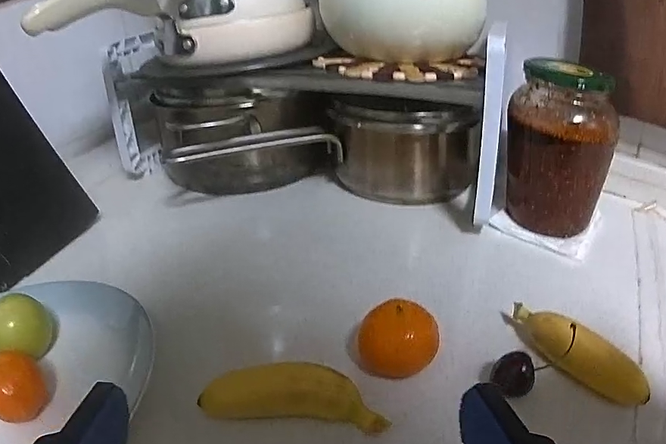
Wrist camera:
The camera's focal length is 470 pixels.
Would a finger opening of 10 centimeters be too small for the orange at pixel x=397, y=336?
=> Nope
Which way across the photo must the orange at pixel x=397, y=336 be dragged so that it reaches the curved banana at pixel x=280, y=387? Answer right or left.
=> Left
